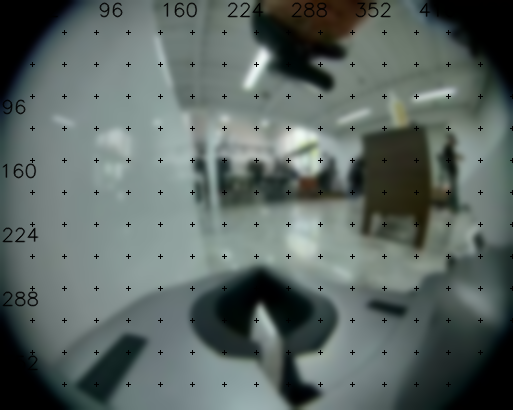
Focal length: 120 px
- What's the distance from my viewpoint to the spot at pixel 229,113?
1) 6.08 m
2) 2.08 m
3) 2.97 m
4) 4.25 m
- 3) 2.97 m
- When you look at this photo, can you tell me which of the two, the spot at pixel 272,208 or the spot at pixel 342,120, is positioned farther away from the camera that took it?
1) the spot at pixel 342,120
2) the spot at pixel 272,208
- 1) the spot at pixel 342,120
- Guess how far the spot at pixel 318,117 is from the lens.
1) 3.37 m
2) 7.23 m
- 1) 3.37 m
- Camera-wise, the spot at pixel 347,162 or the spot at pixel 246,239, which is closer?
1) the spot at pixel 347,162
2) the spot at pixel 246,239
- 2) the spot at pixel 246,239
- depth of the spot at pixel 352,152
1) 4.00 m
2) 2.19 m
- 1) 4.00 m
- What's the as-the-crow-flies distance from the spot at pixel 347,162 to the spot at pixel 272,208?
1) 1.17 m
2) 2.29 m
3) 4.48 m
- 3) 4.48 m
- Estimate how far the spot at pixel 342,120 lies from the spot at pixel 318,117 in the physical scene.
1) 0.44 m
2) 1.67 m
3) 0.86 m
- 3) 0.86 m
